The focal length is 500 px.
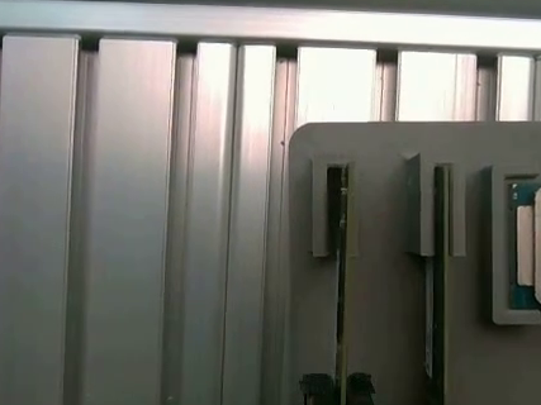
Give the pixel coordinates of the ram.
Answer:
[342, 275]

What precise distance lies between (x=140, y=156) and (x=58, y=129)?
35 mm

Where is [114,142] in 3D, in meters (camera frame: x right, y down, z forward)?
(-0.062, -0.024, 0.205)

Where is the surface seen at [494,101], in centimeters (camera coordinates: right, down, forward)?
(9.0, -4.0, 19.4)

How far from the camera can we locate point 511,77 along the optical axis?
0.192 m

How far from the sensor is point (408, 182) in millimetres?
182

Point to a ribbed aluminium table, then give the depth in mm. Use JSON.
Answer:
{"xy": [93, 262], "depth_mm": 204}

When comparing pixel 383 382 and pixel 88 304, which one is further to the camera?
pixel 88 304

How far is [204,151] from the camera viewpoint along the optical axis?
0.203 m

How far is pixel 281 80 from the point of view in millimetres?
203

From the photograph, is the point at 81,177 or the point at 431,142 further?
the point at 81,177

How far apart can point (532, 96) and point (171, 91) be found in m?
0.144

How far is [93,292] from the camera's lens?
0.666 feet

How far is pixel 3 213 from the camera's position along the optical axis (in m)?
0.208

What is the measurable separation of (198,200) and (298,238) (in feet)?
0.143

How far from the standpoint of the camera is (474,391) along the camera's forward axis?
0.591ft

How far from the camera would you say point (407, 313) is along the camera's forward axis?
0.602ft

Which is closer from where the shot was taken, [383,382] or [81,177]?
[383,382]

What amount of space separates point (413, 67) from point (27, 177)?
0.528ft
